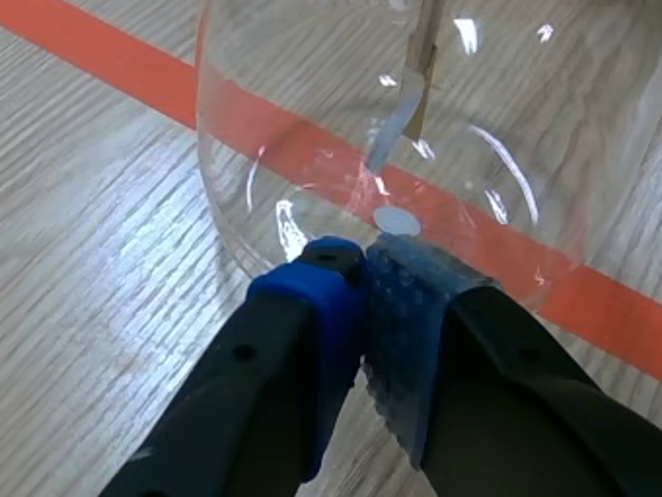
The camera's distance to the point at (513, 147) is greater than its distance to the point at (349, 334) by seventy-six millimetres.
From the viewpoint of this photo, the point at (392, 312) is one hundred thirty-two millimetres away.
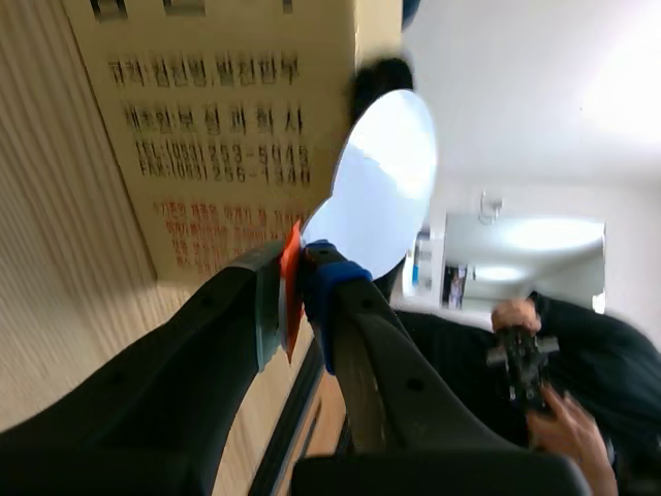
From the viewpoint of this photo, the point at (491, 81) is one thousand six hundred sixty-one millimetres away.
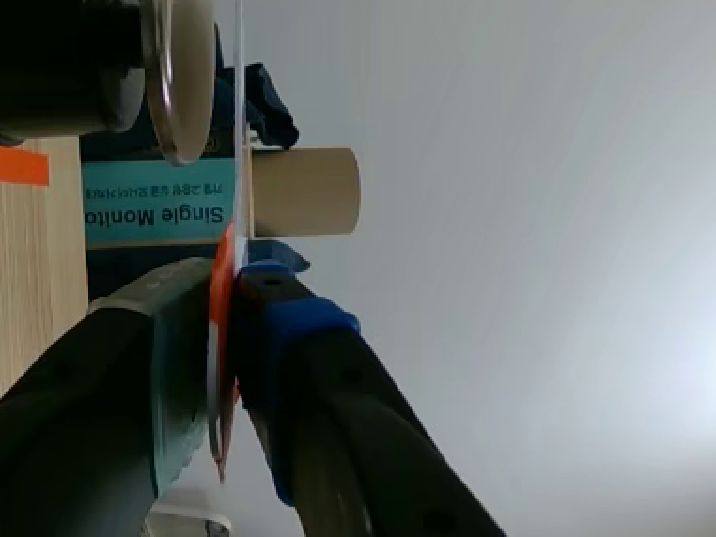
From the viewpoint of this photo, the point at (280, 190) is six hundred forty-one millimetres away.
